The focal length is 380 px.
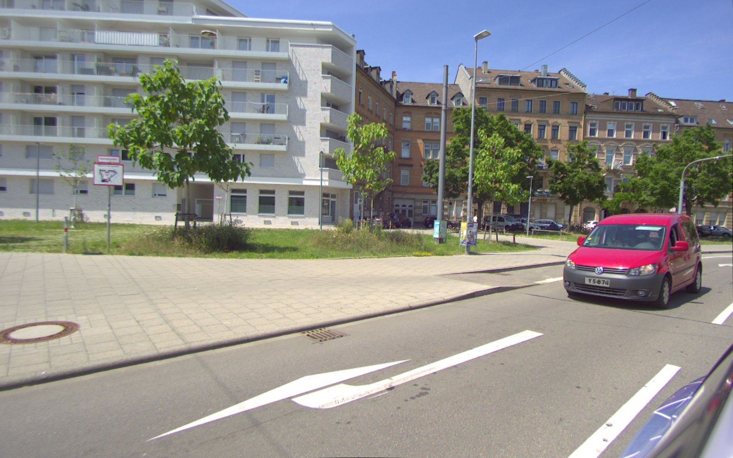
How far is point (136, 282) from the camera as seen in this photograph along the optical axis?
6.98m

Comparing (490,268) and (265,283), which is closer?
(265,283)

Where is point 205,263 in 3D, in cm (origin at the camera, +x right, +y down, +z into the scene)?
(-384, 93, 934)

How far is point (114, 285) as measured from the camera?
669 cm

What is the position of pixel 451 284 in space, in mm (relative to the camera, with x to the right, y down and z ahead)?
(2010, 1288, 8480)

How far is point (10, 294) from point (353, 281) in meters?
5.66

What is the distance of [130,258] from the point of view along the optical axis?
9553 mm

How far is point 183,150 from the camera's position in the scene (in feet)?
40.0

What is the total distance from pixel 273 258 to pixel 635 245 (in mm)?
8736

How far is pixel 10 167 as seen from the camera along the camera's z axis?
35061mm

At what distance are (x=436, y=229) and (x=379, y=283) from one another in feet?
41.1

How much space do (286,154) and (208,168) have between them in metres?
23.9

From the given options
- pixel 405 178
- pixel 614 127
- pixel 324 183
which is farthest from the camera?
pixel 614 127

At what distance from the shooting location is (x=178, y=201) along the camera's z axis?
36.6 metres

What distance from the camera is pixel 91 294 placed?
600 centimetres

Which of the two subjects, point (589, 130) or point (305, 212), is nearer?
point (305, 212)

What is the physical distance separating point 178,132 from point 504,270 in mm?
10950

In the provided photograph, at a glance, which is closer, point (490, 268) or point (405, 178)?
point (490, 268)

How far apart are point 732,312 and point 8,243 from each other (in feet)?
59.4

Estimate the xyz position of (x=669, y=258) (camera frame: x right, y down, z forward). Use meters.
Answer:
(5.87, 0.62, 7.22)

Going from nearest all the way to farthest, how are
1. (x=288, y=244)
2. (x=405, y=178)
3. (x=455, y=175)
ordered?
(x=288, y=244) → (x=455, y=175) → (x=405, y=178)

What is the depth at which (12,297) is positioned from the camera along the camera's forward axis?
5.67 meters

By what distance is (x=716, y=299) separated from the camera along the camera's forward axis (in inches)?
310
